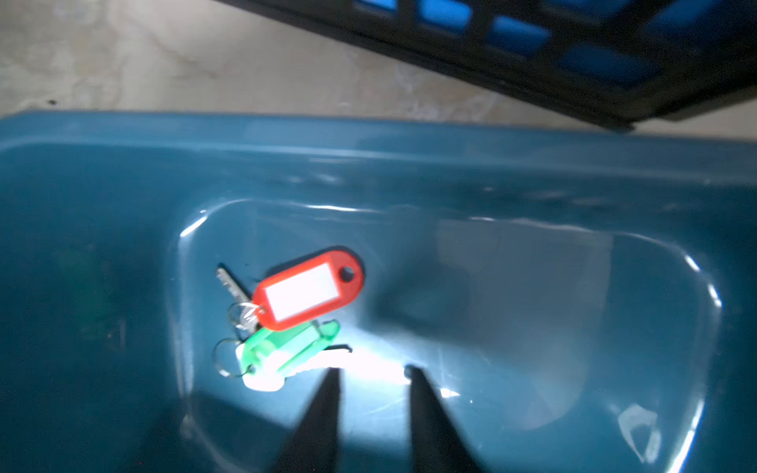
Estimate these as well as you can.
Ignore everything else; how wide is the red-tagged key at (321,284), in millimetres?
23 millimetres
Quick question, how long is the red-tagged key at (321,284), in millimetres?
51 millimetres
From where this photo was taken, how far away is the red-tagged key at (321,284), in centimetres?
11 centimetres
